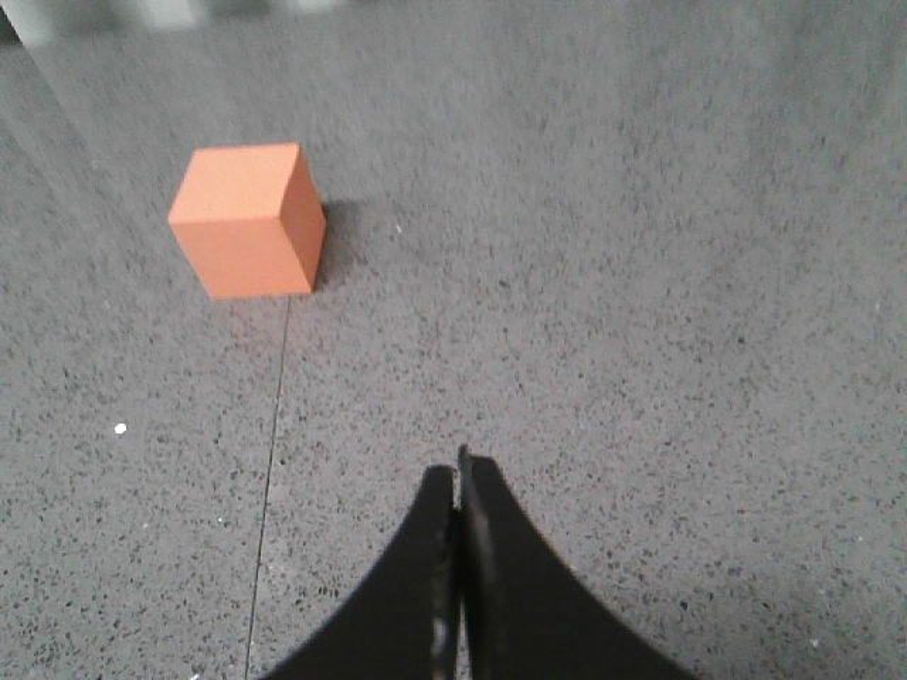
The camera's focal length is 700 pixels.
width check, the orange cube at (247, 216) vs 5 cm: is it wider yes
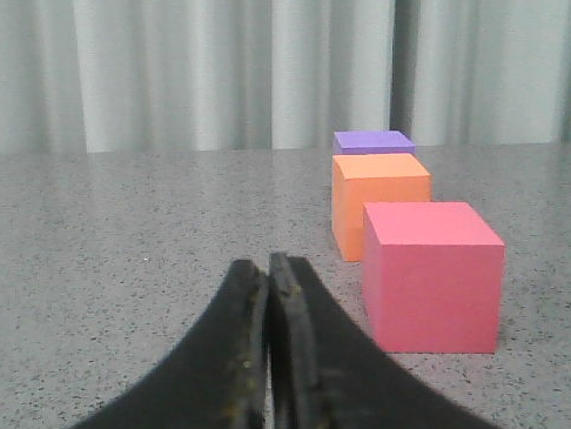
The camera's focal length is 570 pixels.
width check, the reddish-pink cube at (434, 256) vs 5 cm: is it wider yes
